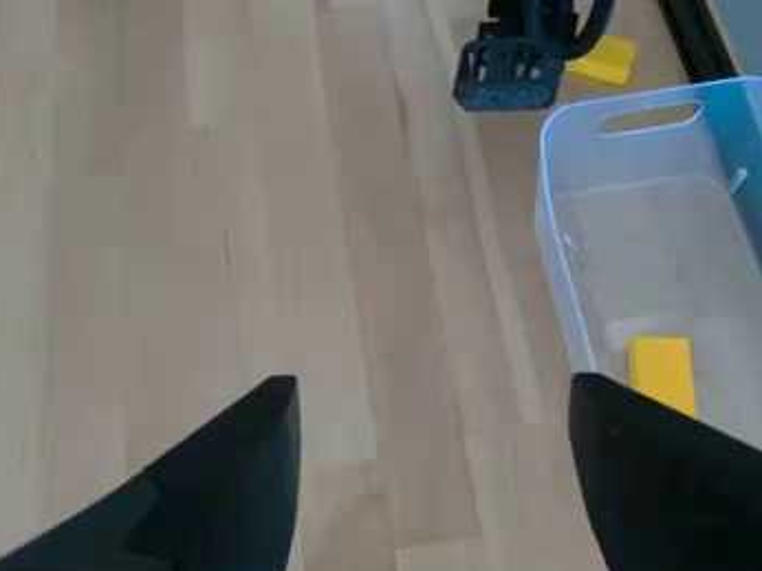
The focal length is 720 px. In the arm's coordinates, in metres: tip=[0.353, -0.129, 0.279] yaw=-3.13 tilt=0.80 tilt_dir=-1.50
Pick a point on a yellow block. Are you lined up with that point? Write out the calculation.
Yellow block: pixel (657, 356)
Spot straight below the gripper: (427, 566)
Gap right in the image ≈ 0.126 m
Gap up in the image ≈ 0.105 m
Image right, in the arm's axes = (cos(yaw), sin(yaw)) = (cos(-3.13), sin(-3.13)) = (-1.000, -0.012)
Image up, in the arm's axes = (-sin(yaw), cos(yaw)) = (0.012, -1.000)
Move = gap right * image right + gap up * image up = 0.126 * (-1.000, -0.012) + 0.105 * (0.012, -1.000) = (-0.125, -0.107) m
Target = tip + move = (0.353, -0.129) + (-0.125, -0.107) = (0.228, -0.236) m
Distance to move = sqrt((-0.125)^2 + (-0.107)^2) = 0.165 m
Lined up (within 0.02 m)? 0.165 >= 0.02, so no
